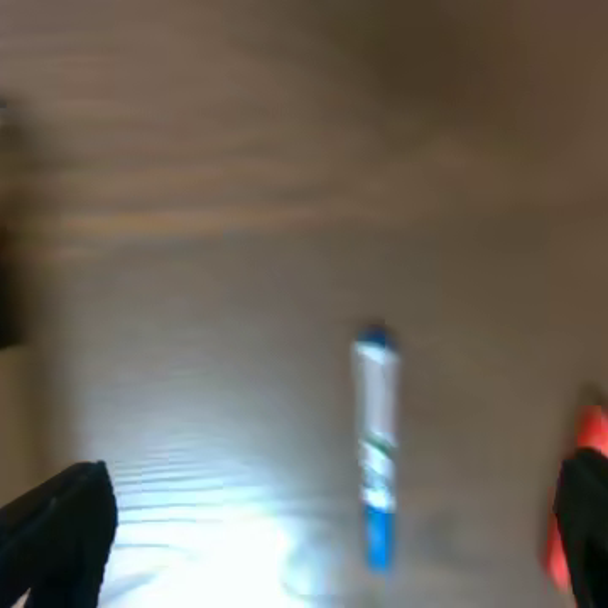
<question>Before grasping the blue marker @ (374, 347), should you move the gripper right? Answer yes or no.</question>
<answer>Yes</answer>
<question>In this picture, how far from the camera is the blue marker? Reply in plain English.</question>
<answer>Roughly 0.325 m from the viewpoint.</answer>
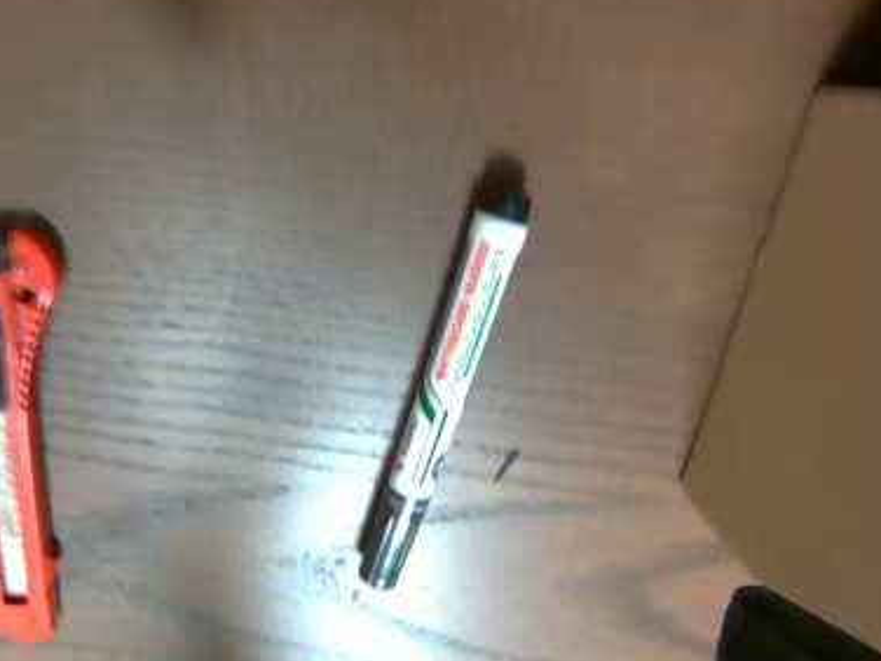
<question>Before grasping the marker @ (500, 221), should you move the gripper right? Answer yes or no.</question>
<answer>Yes</answer>
<question>In this picture, how far from the camera is the marker @ (500, 221)? Reply in plain English.</question>
<answer>Roughly 0.213 m from the viewpoint.</answer>
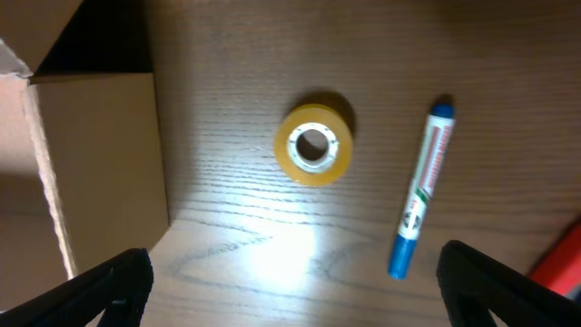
<question>Before grasping the blue marker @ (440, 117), should you move the gripper right? Answer yes or no.</question>
<answer>Yes</answer>
<question>In this picture, how far from the camera is the blue marker? Reply in plain English.</question>
<answer>Roughly 0.190 m from the viewpoint.</answer>
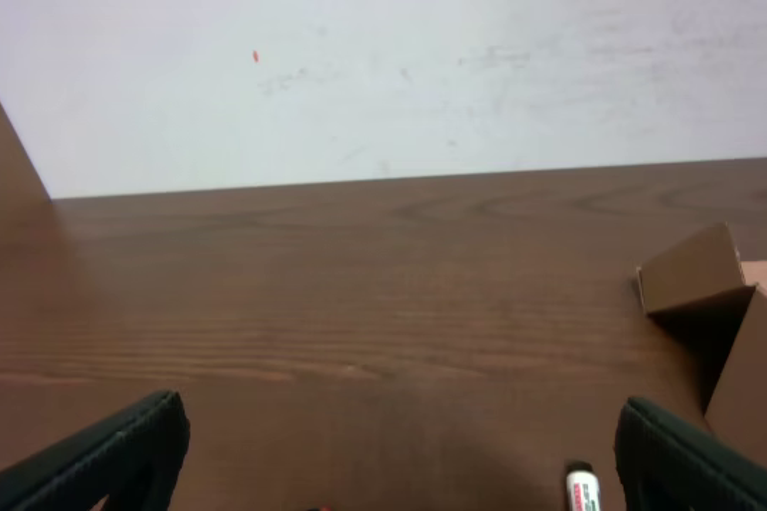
<question>Before grasping the marker, should you move the gripper right? Answer yes or no.</question>
<answer>Yes</answer>
<question>In this picture, how far from the camera is the marker? Reply in plain English.</question>
<answer>Roughly 0.237 m from the viewpoint.</answer>
